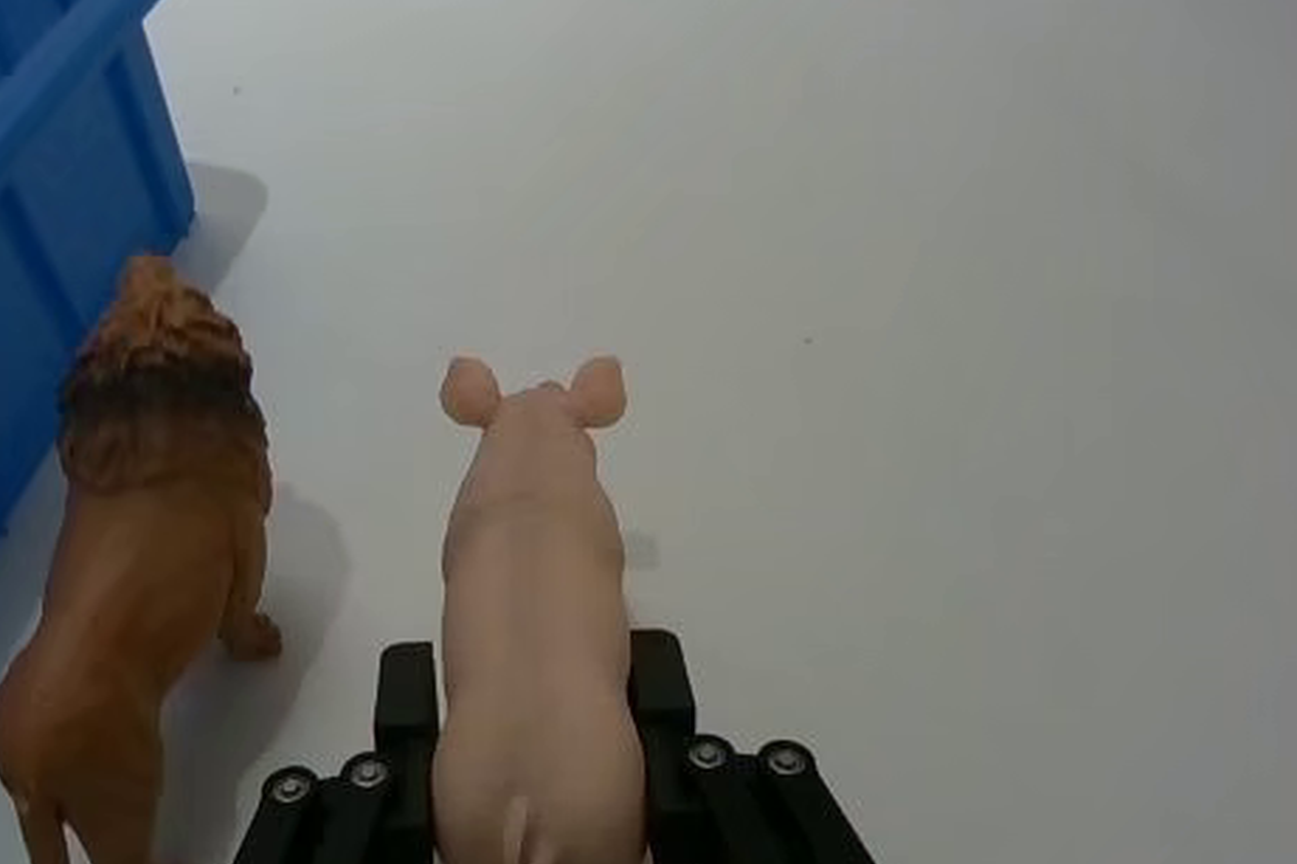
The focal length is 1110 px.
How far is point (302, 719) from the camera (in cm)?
20.2
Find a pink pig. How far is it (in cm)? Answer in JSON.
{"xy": [533, 558], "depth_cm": 16.1}
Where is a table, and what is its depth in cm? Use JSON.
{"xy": [1014, 139], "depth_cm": 29.8}
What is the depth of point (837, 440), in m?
0.236
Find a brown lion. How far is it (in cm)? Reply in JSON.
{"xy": [156, 558], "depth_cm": 16.8}
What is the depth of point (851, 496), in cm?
22.7
